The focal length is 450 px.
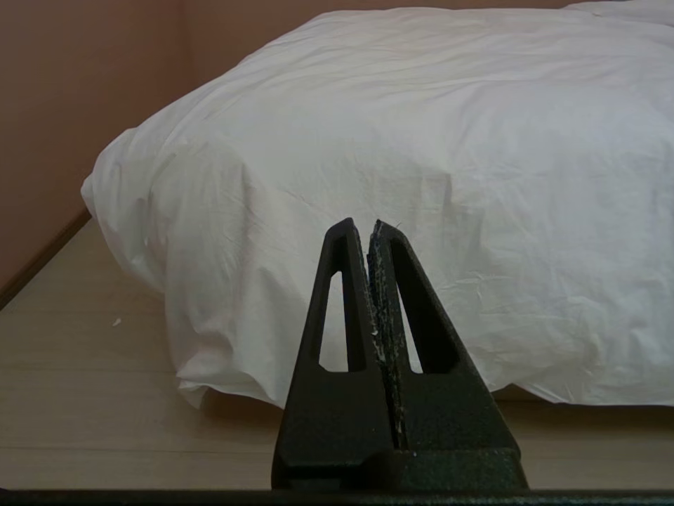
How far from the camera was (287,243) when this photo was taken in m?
0.583

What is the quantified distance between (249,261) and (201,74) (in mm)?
2595

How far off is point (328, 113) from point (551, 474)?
0.691 m

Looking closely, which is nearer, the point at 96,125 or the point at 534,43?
the point at 534,43

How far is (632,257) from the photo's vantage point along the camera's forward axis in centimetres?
58.5

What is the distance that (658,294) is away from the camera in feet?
1.962

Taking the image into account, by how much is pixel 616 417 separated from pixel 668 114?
21.77 inches

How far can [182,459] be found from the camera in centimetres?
81.2

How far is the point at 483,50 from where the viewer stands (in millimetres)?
993

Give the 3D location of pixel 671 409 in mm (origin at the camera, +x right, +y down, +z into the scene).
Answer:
(641, 300, 865)

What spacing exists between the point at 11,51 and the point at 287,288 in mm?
1194

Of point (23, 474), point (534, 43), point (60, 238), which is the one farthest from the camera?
point (60, 238)

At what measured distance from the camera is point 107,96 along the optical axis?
1717mm

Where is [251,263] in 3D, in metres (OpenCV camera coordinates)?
(-0.110, 0.013, 0.581)

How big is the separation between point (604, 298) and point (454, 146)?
277 millimetres

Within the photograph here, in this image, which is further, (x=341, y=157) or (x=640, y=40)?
(x=640, y=40)

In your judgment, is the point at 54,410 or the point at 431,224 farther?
the point at 54,410

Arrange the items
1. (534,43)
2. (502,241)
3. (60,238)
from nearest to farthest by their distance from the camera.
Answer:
(502,241) → (534,43) → (60,238)

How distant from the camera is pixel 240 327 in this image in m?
0.591

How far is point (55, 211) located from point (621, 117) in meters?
1.503

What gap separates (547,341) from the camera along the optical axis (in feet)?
1.999

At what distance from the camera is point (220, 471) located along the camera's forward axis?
79.4 centimetres

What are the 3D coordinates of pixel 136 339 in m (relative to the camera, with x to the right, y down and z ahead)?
(-0.479, 0.205, 1.076)
